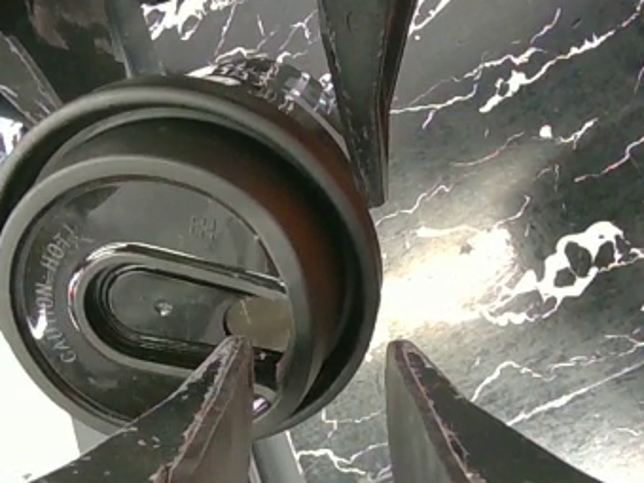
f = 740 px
In this image, the depth of the spot at [194, 31] is roughly 49.6 centimetres.
The estimated depth of the spot at [203, 143] from the camera is 14.3 centimetres.
The image puts the spot at [63, 396] at a depth of 16.3 centimetres.
Seen from the camera, the spot at [203, 175] lies at a depth of 13.8 centimetres.
From where the picture was taken, the spot at [25, 366] is about 16.2 centimetres away.
In this image, the depth of the spot at [288, 143] is roughly 14.4 centimetres.
